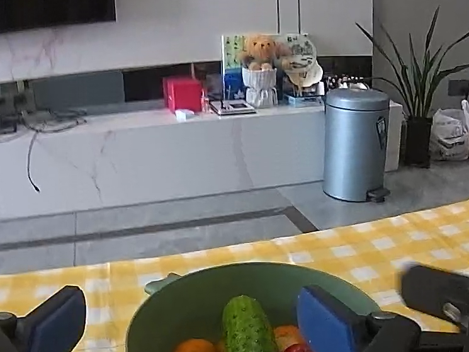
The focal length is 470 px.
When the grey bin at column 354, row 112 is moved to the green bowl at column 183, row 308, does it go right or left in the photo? Left
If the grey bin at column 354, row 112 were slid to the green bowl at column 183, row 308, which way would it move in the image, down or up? Down
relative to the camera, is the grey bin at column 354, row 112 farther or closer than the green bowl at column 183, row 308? Farther
